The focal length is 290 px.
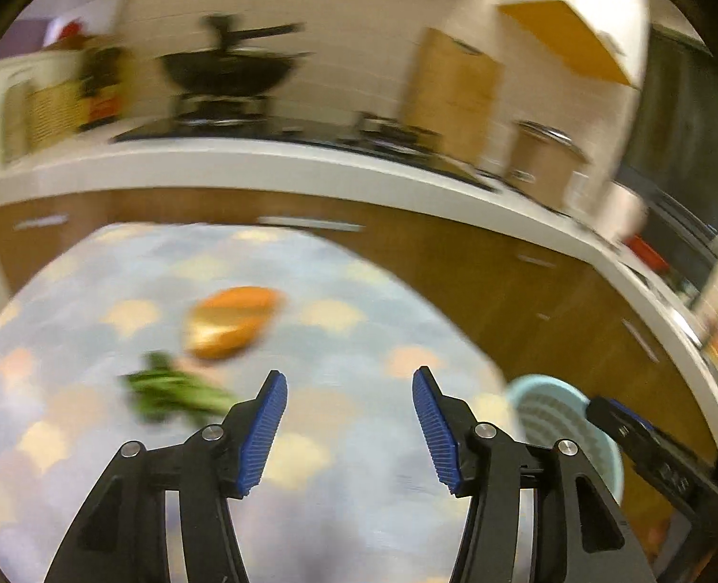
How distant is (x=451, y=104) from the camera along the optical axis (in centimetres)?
78.4

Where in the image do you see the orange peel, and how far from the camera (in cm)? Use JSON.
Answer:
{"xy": [232, 329], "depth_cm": 20.0}

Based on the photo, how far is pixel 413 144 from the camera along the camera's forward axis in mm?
616

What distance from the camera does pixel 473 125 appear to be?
83.5 centimetres

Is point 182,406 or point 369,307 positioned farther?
point 369,307

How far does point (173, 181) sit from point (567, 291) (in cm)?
91.0

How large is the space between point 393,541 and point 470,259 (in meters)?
0.49

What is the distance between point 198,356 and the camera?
197mm

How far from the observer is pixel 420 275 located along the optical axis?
0.52 metres

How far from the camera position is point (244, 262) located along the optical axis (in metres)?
0.30

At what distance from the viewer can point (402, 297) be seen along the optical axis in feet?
1.10

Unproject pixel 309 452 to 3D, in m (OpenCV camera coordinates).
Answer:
(-0.033, 0.108, 0.174)

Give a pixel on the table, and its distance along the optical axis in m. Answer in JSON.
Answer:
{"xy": [361, 535], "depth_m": 0.135}

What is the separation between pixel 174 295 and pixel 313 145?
294mm

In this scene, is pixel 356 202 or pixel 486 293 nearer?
pixel 356 202

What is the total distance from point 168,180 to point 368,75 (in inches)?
28.78

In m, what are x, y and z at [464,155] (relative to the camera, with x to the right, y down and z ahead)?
(0.366, -0.475, 0.889)

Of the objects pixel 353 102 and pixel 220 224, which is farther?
pixel 353 102

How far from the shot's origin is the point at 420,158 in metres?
0.54
